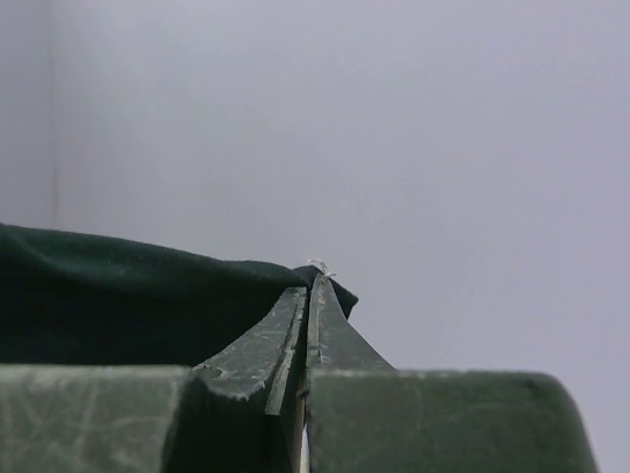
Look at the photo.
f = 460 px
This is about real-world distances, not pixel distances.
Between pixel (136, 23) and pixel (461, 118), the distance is 21.9 inches.
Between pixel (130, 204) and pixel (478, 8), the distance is 27.6 inches.
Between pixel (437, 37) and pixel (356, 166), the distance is 7.3 inches.
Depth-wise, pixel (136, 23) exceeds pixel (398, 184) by 6.4 inches.
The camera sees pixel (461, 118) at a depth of 20.3 inches.
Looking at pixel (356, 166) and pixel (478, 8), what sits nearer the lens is pixel (478, 8).
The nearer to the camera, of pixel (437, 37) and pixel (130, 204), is pixel (437, 37).
